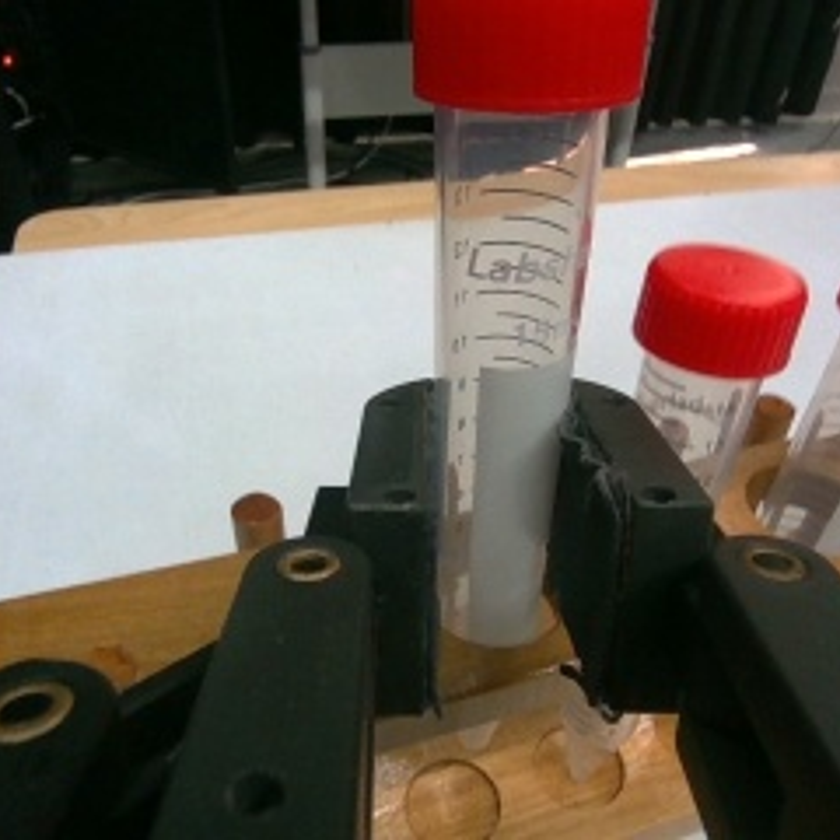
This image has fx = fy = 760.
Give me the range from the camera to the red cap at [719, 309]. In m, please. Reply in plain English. The scene depth at the red cap at [719, 309] is 0.096 metres.
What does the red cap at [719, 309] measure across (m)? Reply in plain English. The real-world width of the red cap at [719, 309] is close to 0.020 metres.
